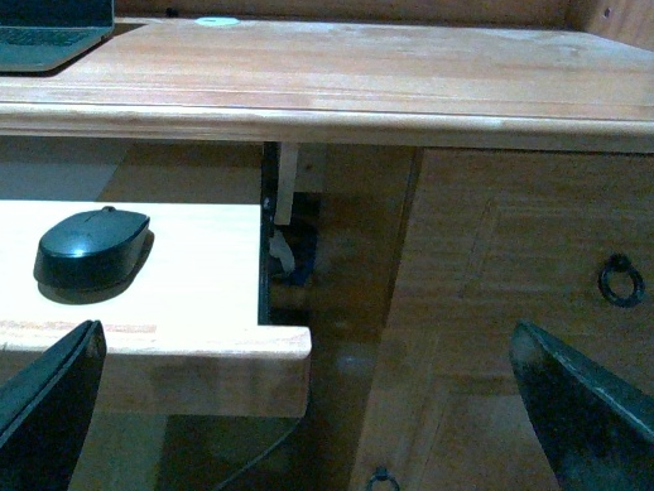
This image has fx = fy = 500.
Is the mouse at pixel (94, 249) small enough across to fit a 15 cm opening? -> yes
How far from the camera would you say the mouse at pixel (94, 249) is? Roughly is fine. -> 0.29 m
